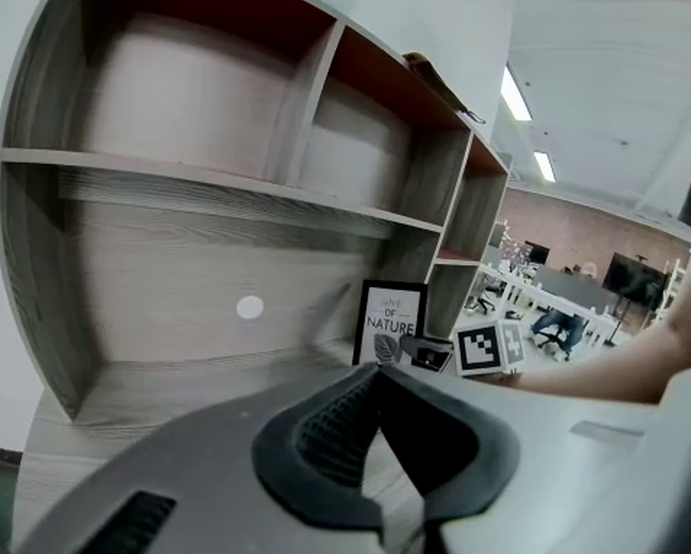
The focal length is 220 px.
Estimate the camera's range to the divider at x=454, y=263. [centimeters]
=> 48.2 centimeters
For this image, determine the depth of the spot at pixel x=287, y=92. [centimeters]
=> 25.7 centimeters
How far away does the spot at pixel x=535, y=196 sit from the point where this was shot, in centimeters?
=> 319.1 centimeters
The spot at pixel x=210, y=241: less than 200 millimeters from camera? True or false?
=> false
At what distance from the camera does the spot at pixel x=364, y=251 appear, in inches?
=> 19.5 inches
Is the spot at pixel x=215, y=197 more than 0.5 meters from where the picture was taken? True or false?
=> false
